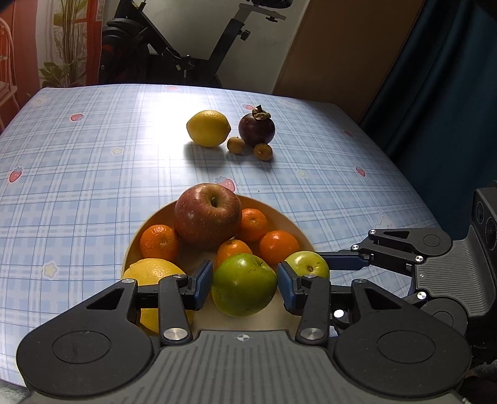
In a horizontally flipped copy of this photo, which side would the darker green apple @ (244, 284) be on compared with the lemon, right or left?
Left.
If this photo were mirrored horizontally, which would appear on the right, the darker green apple @ (244, 284) or the lemon?
The lemon.
After a quarter turn clockwise of the image, which of the red apple @ (207, 216) or the mangosteen lies closer to the right edge?
The mangosteen.
First claim: the darker green apple @ (244, 284) is nearer the camera than the mangosteen. Second claim: the mangosteen is nearer the camera than the darker green apple @ (244, 284). Which is false, the first claim or the second claim?
The second claim.
To drag a selection box from the center of the darker green apple @ (244, 284) to the center of the red apple @ (207, 216) in top-origin pixel coordinates, would the y displacement be negative or positive?
Negative.
